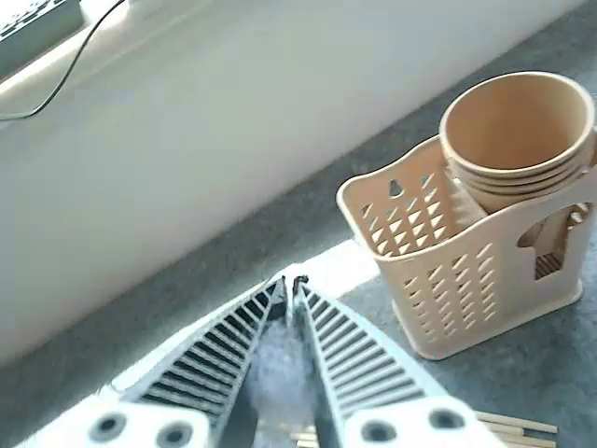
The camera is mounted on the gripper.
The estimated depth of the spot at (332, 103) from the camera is 49.0 cm.
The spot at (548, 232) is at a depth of 26.3 cm.
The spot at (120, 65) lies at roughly 37.6 cm from the camera.
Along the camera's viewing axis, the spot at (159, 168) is 45.5 cm out.
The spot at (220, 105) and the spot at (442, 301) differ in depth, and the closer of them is the spot at (442, 301).
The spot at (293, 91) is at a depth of 46.1 cm.
